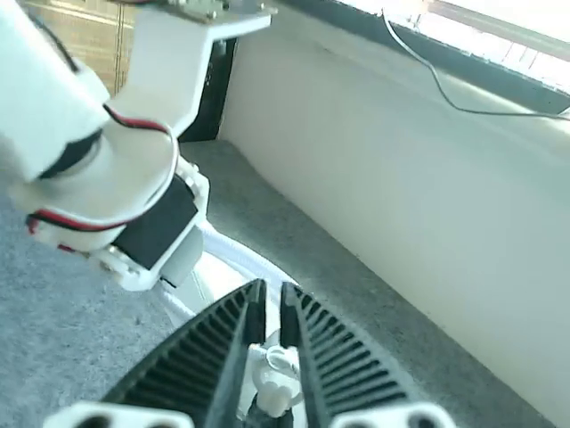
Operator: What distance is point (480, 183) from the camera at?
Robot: 451 millimeters.
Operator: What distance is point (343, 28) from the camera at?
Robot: 515 millimeters.
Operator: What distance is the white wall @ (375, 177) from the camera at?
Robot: 555 millimeters.
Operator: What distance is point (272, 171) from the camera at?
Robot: 714 millimeters.
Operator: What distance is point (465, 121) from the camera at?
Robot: 451 millimeters.
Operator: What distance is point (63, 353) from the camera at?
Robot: 341 millimeters.
